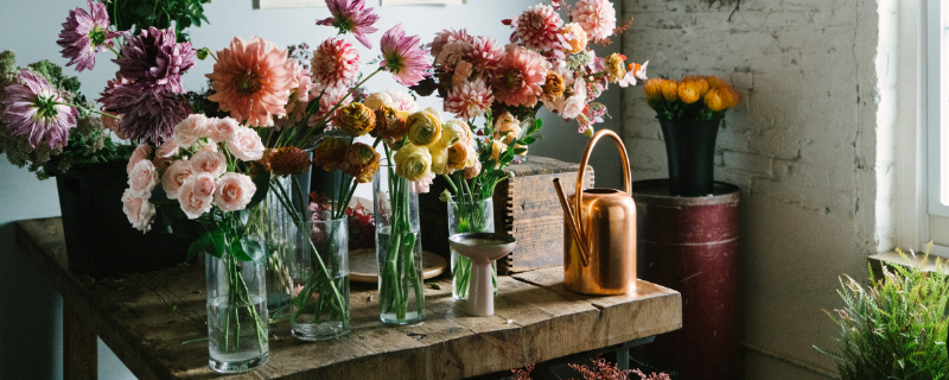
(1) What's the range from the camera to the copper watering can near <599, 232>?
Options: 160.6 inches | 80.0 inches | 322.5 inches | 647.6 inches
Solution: 80.0 inches
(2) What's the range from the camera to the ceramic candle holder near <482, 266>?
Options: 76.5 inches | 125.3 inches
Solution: 76.5 inches
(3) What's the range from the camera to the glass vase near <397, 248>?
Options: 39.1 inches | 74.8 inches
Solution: 74.8 inches
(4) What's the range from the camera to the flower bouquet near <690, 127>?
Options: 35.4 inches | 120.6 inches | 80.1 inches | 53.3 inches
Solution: 120.6 inches
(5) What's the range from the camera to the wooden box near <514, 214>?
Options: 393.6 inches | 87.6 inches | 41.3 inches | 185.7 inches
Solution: 87.6 inches
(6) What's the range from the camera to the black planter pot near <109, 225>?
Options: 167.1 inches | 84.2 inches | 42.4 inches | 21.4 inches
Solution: 84.2 inches
